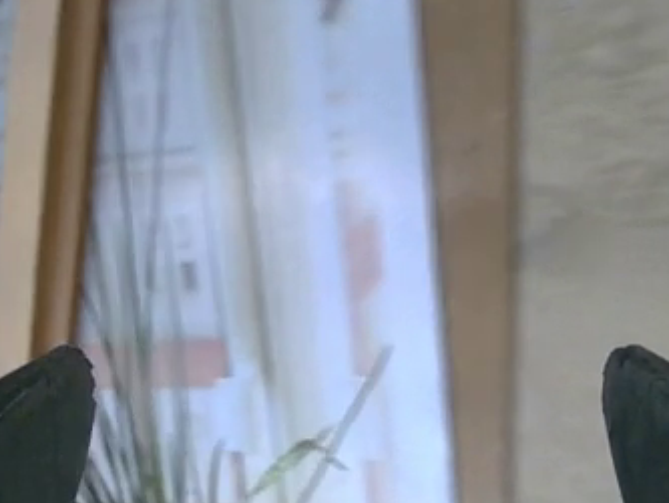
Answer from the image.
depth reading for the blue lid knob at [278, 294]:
not in frame
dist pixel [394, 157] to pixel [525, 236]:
1.7 in
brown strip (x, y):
[475, 182]
